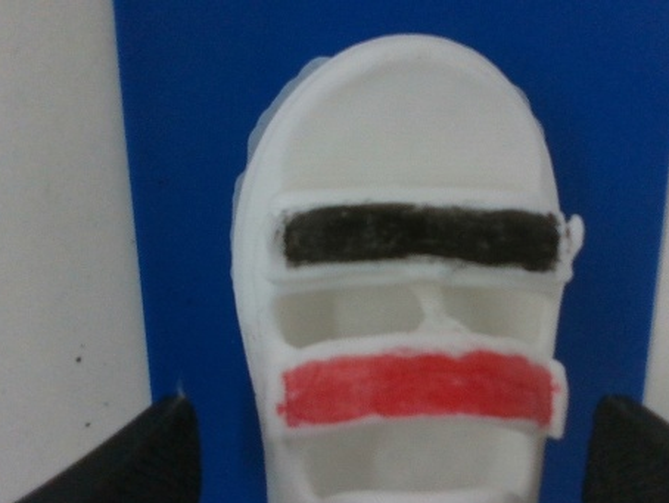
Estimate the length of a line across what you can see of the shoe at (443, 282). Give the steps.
Physical size: about 6.5 cm
Opposite edges: (233, 282), (568, 282)
Size in the image = 568 - 233 = 335 px
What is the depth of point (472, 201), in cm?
10.4
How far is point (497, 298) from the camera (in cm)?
10.9
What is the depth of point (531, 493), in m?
0.141
